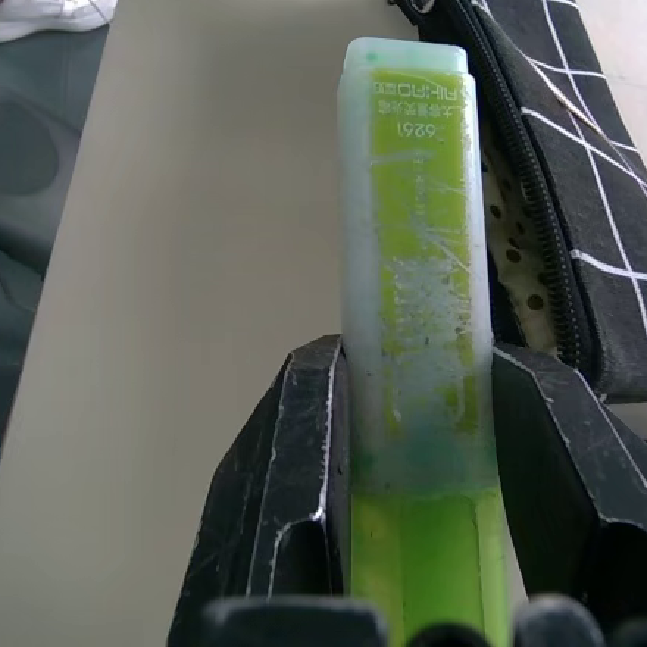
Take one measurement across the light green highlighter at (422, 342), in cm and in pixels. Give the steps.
True span ≈ 2.4 cm
Edge pixels: (344, 346), (492, 340)
Span in the image = √((492 - 344)² + (346 - 340)²) = 148 px
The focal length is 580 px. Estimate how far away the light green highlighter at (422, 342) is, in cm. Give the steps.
Depth = focal length · true span / span in the image = 580 · 2.4 / 148 = 9.4 cm
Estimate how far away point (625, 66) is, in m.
0.26
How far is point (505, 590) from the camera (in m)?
0.09
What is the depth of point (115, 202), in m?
0.19
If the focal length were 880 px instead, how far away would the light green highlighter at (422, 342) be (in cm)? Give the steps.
Depth = focal length · true span / span in the image = 880 · 2.4 / 148 = 14.3 cm
